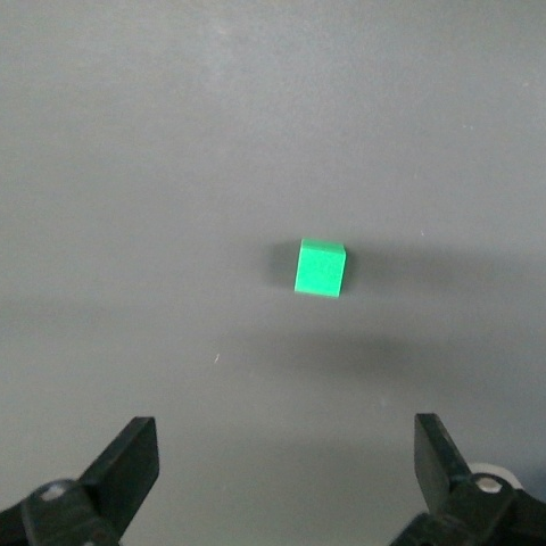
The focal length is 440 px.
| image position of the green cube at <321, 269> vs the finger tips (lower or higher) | Higher. |
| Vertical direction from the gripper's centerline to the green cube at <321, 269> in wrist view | Up. |
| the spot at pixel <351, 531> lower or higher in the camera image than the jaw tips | Lower. |
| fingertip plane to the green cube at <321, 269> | 18.2 cm. |
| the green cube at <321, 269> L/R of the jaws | Right. |
